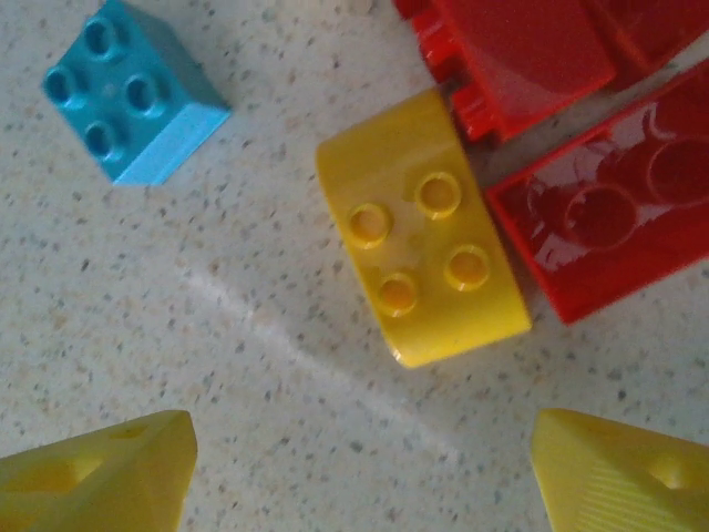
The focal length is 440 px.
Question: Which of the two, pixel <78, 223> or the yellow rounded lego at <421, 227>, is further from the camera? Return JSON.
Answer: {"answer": "pixel <78, 223>"}

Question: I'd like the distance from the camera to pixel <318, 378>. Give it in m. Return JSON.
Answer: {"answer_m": 0.128}

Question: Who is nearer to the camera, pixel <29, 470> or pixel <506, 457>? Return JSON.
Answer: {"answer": "pixel <29, 470>"}

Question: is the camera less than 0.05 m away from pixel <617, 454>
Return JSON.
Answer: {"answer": false}

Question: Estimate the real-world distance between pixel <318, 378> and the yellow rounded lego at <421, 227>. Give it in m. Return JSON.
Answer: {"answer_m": 0.060}

